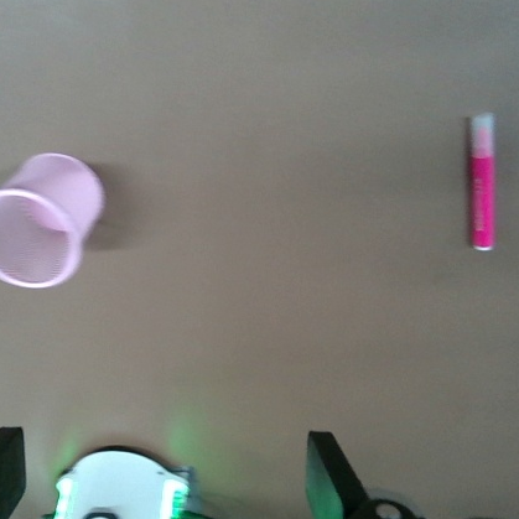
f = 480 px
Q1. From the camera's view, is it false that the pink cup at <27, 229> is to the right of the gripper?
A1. yes

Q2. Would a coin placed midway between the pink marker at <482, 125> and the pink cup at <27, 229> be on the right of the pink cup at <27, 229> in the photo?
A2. yes

